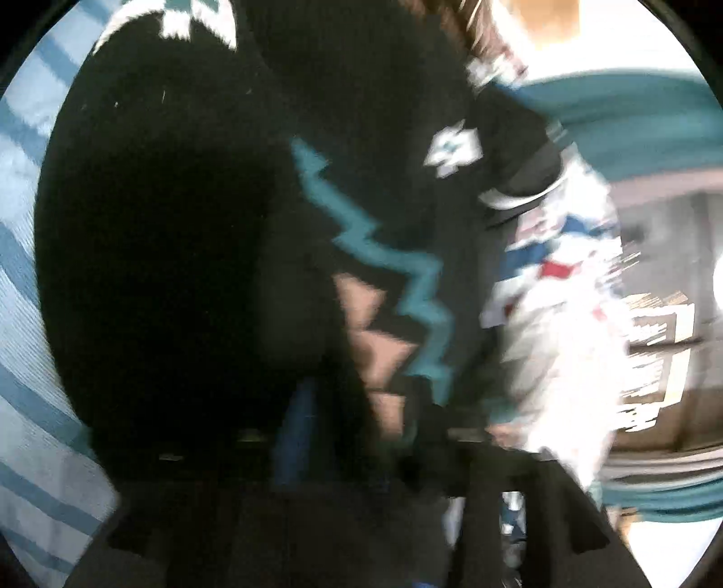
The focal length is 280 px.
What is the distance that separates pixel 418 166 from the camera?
19.0 cm

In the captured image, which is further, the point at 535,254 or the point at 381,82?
the point at 535,254

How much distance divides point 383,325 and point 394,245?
2.18 inches

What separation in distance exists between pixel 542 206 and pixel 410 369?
1.108ft

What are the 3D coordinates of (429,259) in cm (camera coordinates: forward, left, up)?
(20.3, -5.2, 3.6)

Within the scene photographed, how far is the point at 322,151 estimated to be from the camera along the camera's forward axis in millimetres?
140

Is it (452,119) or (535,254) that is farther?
(535,254)

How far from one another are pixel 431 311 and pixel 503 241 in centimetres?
20.4

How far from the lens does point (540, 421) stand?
300mm

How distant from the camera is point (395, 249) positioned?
182mm

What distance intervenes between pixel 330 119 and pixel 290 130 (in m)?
0.03

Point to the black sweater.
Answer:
[189, 234]

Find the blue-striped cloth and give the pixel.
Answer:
[26, 362]

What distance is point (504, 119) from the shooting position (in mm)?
294

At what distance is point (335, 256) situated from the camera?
0.499 feet

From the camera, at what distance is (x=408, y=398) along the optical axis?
179mm

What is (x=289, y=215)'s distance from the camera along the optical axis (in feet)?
0.43

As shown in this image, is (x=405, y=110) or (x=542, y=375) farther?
(x=542, y=375)

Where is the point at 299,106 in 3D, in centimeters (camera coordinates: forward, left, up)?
(11.8, 3.3, 10.7)
